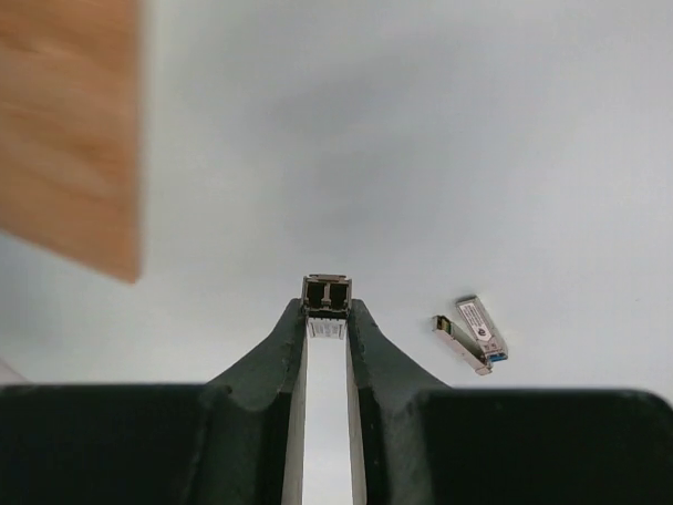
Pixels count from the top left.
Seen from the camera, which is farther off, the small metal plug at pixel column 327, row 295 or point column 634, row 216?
Point column 634, row 216.
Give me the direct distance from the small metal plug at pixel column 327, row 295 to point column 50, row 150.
21 centimetres.
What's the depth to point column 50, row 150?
25 centimetres.
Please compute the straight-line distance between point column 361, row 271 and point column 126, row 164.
15 centimetres.
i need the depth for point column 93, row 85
22 centimetres.
